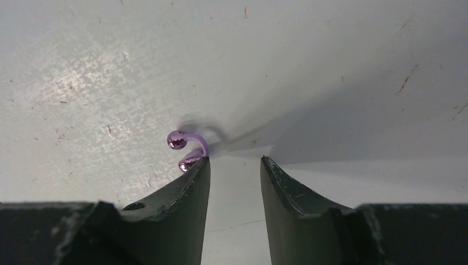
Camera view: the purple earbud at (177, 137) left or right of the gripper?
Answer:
left
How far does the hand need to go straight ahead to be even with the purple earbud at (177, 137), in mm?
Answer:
16 mm
